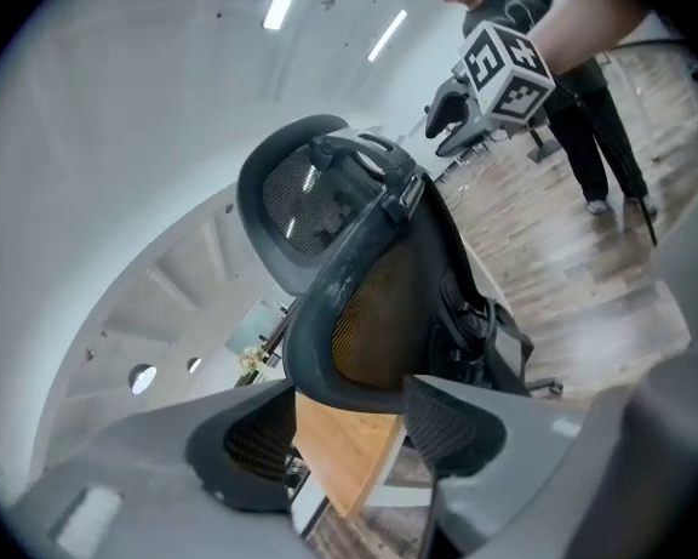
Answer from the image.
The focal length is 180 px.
The distance between the lens and pixel [319, 369] is 16.1 cm.
Taking depth into account, pixel [339, 266] and the chair at [366, 291] are 6.1 cm apart.
The distance between the lens and the chair at [366, 291] is 22.7 cm.
